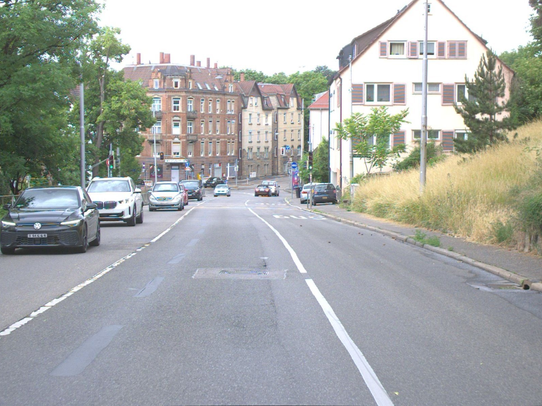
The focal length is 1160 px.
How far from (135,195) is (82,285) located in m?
23.6

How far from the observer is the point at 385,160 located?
67.3m

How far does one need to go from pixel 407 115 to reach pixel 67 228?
43.7 metres

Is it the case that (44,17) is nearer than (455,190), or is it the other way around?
(455,190)

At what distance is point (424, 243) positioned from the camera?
29.0 metres

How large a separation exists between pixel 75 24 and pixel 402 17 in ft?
96.2

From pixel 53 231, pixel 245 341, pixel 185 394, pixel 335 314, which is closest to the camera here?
pixel 185 394

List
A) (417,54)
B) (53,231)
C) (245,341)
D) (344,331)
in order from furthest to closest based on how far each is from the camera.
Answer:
(417,54) → (53,231) → (344,331) → (245,341)

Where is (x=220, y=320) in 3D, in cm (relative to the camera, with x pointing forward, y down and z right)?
(1257, 127, -55)

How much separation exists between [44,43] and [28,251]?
88.3ft

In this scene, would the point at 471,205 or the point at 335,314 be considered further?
the point at 471,205

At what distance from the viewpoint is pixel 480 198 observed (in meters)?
33.4

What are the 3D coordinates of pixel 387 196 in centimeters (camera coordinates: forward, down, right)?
(4730, -28, 472)

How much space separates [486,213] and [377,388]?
74.6ft

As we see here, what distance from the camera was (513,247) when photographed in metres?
24.7

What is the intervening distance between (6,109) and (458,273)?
35.0 m

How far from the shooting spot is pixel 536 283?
17.5 metres

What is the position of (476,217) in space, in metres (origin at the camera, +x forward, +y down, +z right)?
(31.08, 0.39, 5.50)

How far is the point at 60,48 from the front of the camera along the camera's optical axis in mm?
52083

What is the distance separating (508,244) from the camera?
25488 millimetres

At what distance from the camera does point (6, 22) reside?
4860cm

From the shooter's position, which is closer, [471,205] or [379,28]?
[471,205]

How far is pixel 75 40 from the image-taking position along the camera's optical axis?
52.1 m
